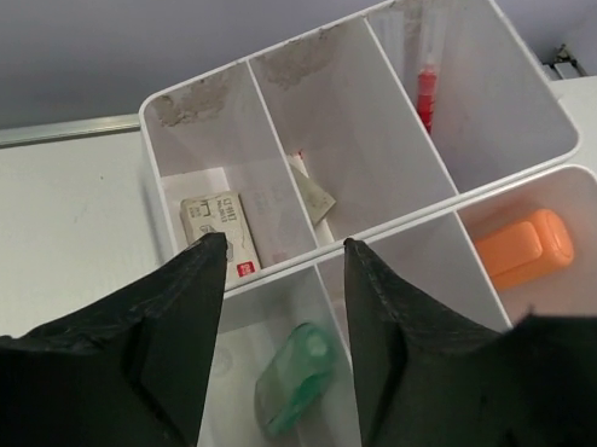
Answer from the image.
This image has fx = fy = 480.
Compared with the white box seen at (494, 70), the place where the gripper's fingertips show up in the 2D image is lower.
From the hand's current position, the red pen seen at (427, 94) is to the right.
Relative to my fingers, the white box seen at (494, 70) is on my right.
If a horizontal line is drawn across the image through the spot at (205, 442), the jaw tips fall above it.
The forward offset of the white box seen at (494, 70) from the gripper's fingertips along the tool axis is 9 cm.
